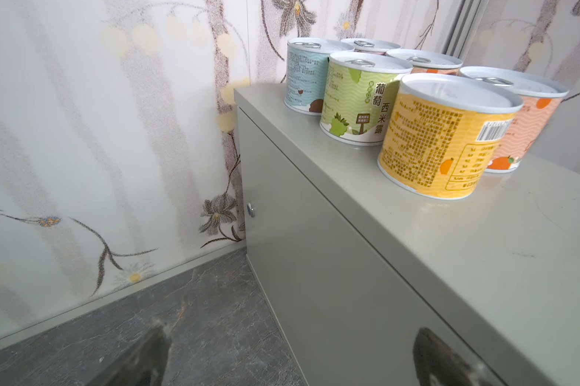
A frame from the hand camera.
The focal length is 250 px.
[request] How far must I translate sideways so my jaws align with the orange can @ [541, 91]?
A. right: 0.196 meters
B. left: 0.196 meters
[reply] A. right: 0.196 meters
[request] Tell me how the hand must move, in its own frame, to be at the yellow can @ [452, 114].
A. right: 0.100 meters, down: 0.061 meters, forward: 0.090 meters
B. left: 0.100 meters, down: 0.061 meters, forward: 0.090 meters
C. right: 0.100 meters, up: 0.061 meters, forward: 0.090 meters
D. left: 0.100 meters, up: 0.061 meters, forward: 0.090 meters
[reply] C. right: 0.100 meters, up: 0.061 meters, forward: 0.090 meters
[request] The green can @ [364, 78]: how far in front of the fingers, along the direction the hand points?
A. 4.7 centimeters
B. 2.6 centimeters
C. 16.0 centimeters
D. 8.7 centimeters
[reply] C. 16.0 centimeters
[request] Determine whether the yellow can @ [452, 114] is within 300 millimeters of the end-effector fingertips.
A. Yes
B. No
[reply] A. Yes
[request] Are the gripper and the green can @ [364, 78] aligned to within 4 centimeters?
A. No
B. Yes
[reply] A. No
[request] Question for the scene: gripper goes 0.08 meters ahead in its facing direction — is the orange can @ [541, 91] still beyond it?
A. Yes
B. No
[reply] A. Yes
